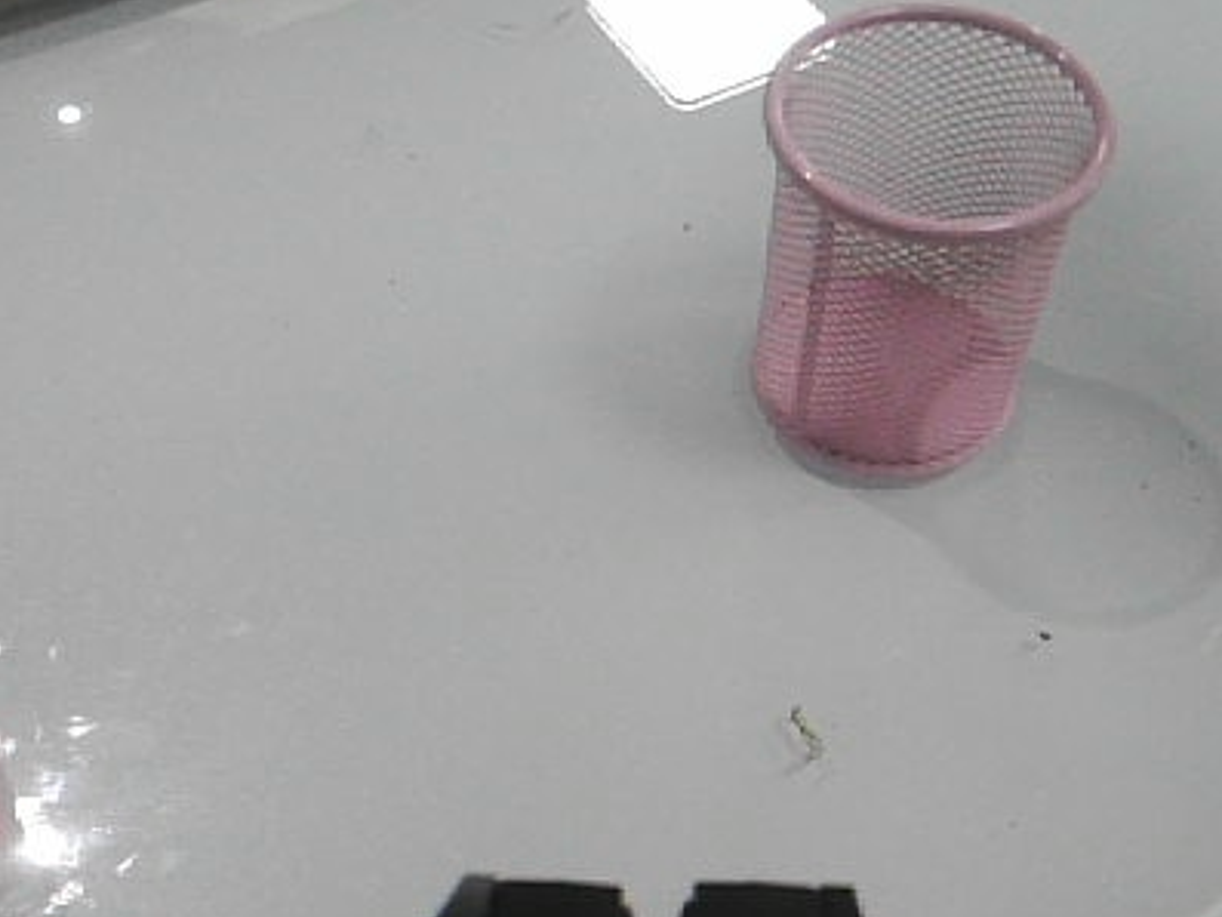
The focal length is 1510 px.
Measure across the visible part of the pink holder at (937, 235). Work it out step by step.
Real span ≈ 7.9 cm
Edges: (776, 184), (1051, 290)
Span in the image = √((1051 - 776)² + (290 - 184)²) = 295 px
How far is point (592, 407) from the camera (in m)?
0.460
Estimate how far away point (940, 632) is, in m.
0.420
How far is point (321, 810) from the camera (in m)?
0.386
